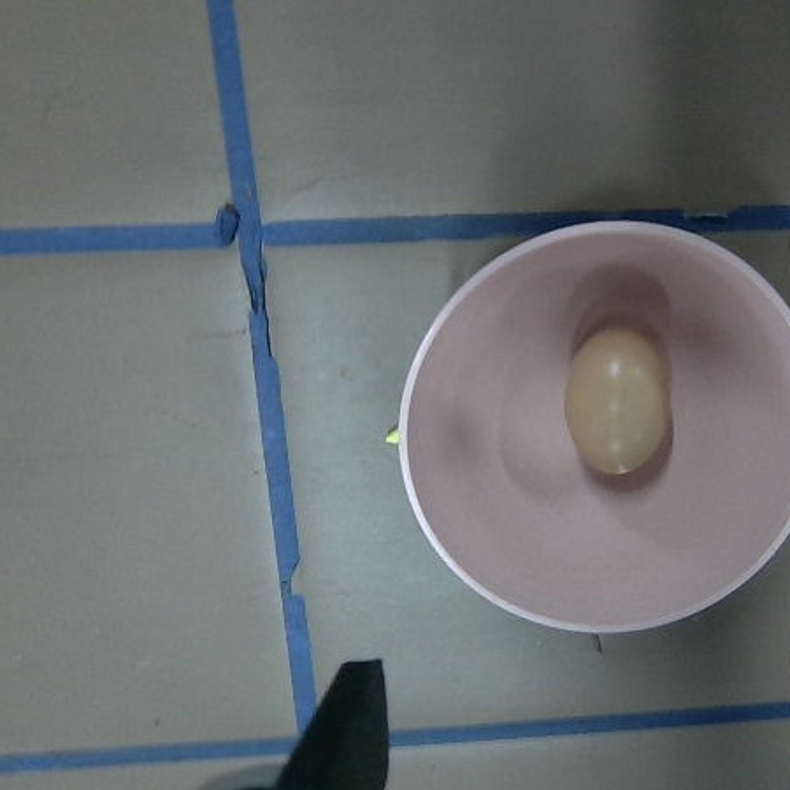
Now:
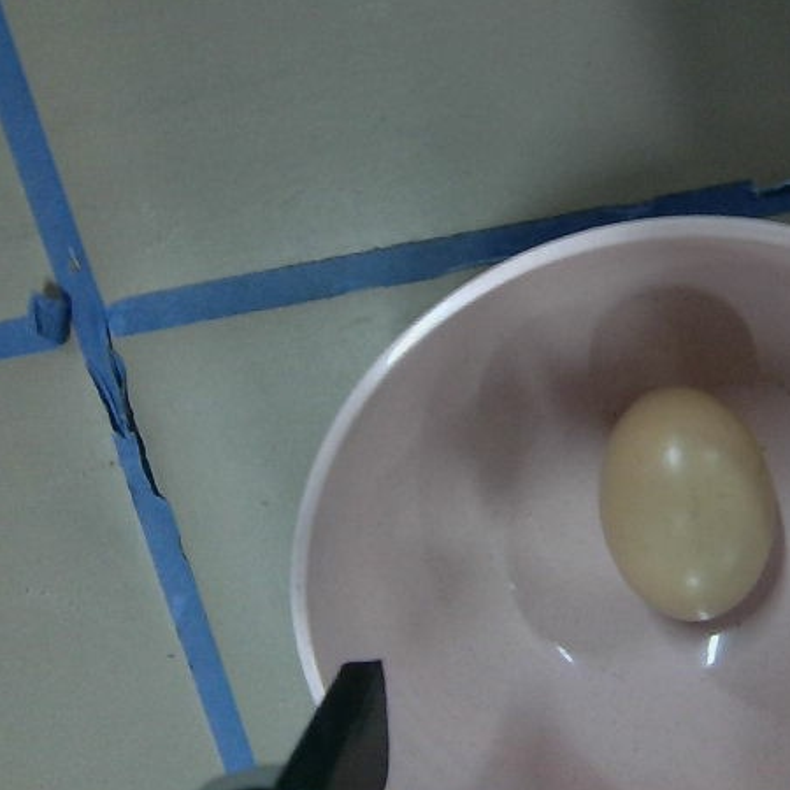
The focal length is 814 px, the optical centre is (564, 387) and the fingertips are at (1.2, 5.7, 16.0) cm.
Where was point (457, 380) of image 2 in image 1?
[493, 303]
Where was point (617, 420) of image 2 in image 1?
[583, 343]
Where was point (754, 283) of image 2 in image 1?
[676, 270]
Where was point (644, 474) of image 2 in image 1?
[594, 377]
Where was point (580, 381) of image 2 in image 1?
[562, 316]
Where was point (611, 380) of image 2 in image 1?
[582, 318]
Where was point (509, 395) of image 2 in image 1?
[520, 320]
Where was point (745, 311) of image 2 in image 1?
[668, 287]
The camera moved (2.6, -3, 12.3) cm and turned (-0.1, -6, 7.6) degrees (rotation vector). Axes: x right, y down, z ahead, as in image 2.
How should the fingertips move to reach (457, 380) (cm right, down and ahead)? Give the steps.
In image 1: (493, 303)
Lens distortion: small
With the camera's turn undone = (493, 303) rotated by (0.1, 6, -7.6) degrees = (568, 306)
Shift in x = 568 - 457 = 111 px
Pixels from centre = 568 - 564 = 4 px
Depth = (focal length × move right - pixels from centre × move ahead) / shift = (814 × 2.6 - 4 × 12.3) / 111 = (2116.4 - 49.2) / 111 = 2067.2 / 111 = 18.6 cm
Right of the camera = (x - centre x) × depth / focal length = (457 - 564) × 18.6 / 814 = -2.4 cm
Down from the camera = (y - centre y) × depth / focal length = (380 - 387) × 18.6 / 814 = -0.2 cm
Offset = (right, down, depth) - fingertips = (-2.4, -0.2, 18.6) - (1.2, 5.7, 16.0) = (-3.6, -5.9, 2.6) cm
Between the fingers? no
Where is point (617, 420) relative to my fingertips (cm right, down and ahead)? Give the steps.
In image 1: (583, 343)
Lens distortion: small
With the camera's turn undone = (583, 343) rotated by (0.1, 6, -7.6) degrees = (662, 333)
Shift in y = 333 - 420 = -87 px
Pixels from centre = 333 - 387 = -54 px
Depth = (focal length × move down - pixels from centre × move ahead) / shift = (814 × (-3) - (-54) × 12.3) / (-87) = (-2442 - (-664.2)) / (-87) = -1777.8 / (-87) = 20.4 cm
Right of the camera = (x - centre x) × depth / focal length = (617 - 564) × 20.4 / 814 = 1.3 cm
Down from the camera = (y - centre y) × depth / focal length = (420 - 387) × 20.4 / 814 = 0.8 cm
Offset = (right, down, depth) - fingertips = (1.3, 0.8, 20.4) - (1.2, 5.7, 16.0) = (0.1, -4.9, 4.4) cm
Between the fingers? no
